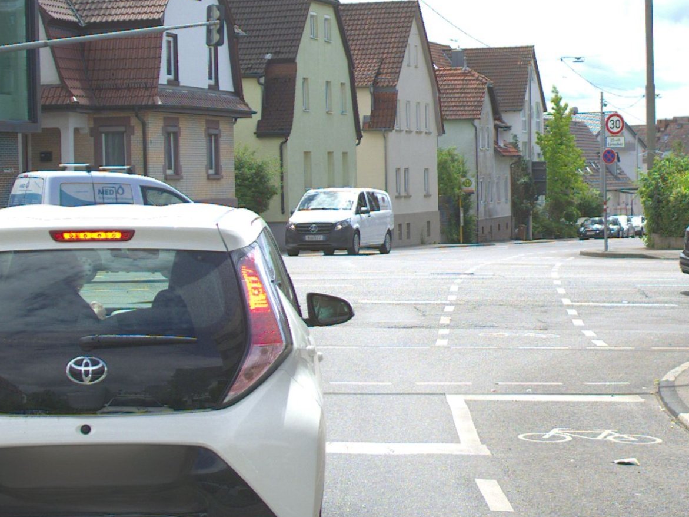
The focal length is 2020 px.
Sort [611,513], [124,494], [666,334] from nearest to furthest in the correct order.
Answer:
[124,494] → [611,513] → [666,334]

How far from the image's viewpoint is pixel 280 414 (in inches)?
267

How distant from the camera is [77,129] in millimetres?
64905

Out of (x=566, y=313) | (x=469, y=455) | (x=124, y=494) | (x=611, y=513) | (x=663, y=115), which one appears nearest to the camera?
(x=124, y=494)

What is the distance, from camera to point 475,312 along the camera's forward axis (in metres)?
26.4

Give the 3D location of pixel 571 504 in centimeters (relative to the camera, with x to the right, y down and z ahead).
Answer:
(116, 125, 1032)

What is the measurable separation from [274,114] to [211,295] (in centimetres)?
7043

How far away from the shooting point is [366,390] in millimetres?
15915

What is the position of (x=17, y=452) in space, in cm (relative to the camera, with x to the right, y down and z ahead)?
(-108, 64, 672)

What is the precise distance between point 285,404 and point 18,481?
0.95m

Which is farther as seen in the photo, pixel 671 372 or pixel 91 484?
pixel 671 372

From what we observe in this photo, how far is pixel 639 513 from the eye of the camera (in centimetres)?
996

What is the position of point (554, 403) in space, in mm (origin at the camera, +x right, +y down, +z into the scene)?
(1572, 1076, 15089)

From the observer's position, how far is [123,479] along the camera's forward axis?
6.84 m

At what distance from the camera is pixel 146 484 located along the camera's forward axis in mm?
6730

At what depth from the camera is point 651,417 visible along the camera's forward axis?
1426 cm

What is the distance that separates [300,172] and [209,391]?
230 feet

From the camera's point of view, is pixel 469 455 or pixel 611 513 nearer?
pixel 611 513

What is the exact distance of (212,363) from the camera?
6876 millimetres

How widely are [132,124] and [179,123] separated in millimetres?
1573

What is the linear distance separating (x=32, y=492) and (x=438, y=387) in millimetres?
9596

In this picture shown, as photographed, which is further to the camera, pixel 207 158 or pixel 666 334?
pixel 207 158

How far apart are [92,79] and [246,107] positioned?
743cm
